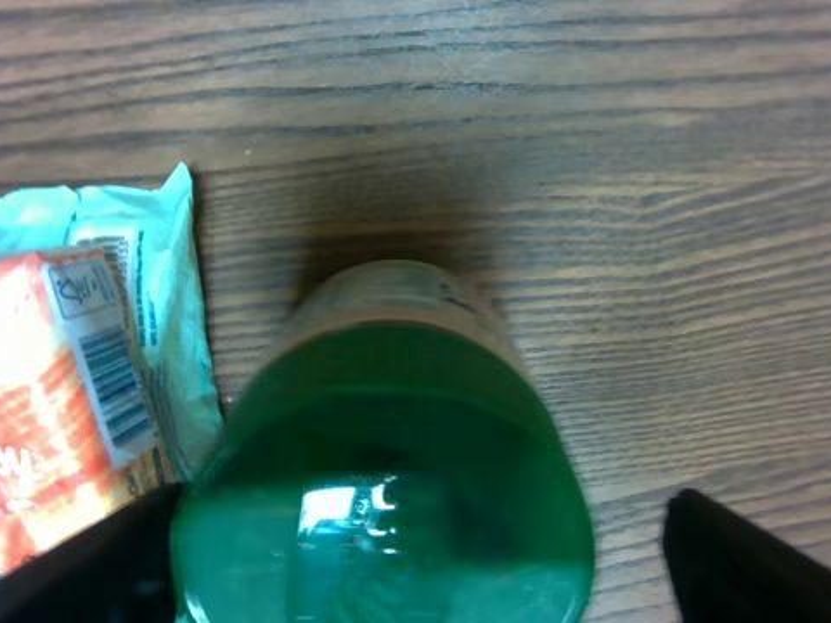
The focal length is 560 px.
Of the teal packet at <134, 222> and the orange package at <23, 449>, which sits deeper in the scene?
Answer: I'd go with the teal packet.
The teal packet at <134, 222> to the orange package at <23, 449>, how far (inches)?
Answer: roughly 2.2in
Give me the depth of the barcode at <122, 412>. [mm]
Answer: Roughly 122mm from the viewpoint.
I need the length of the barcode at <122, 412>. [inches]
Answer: I make the barcode at <122, 412> about 1.0in.
